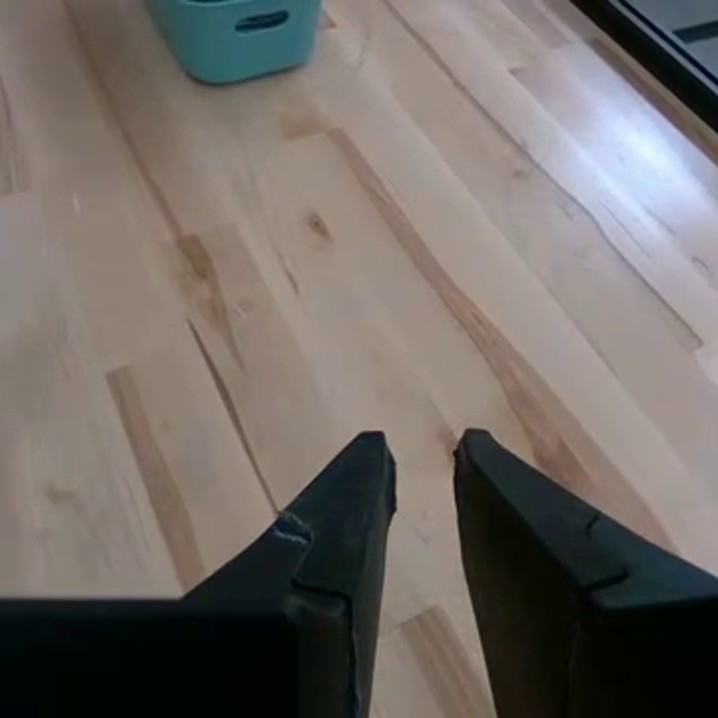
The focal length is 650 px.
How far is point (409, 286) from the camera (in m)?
0.336
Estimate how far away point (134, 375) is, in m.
0.296
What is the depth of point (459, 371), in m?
0.311
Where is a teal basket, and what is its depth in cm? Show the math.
Pixel: (238, 40)
Endpoints: (166, 41), (314, 41)
Apparent span = 314 - 166 = 148 px
True span: about 9.0 cm
Distance = focal length * true span / apparent span = 650 * 9.0 / 148 = 39.5 cm
